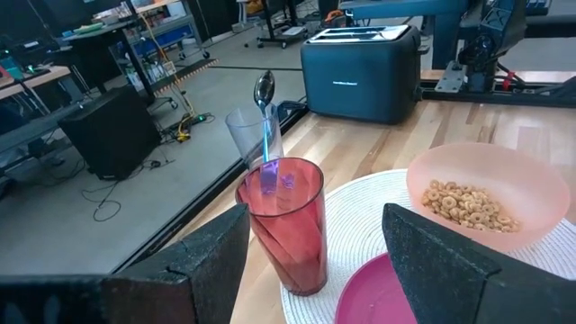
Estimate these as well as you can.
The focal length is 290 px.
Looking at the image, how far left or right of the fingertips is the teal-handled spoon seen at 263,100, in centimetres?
left: 5.8
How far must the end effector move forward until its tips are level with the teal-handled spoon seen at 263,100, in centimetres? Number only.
40.3
